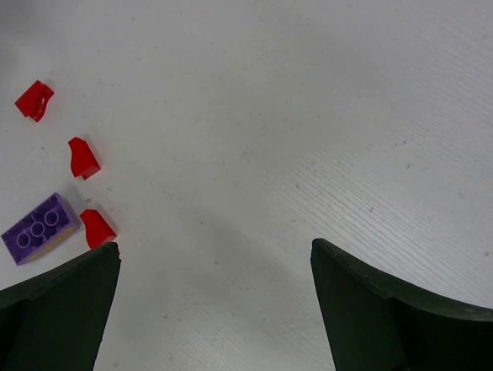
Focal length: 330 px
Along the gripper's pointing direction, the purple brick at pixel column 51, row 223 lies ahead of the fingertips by 8.9 cm.
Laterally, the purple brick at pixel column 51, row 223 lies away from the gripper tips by 14.3 cm left.
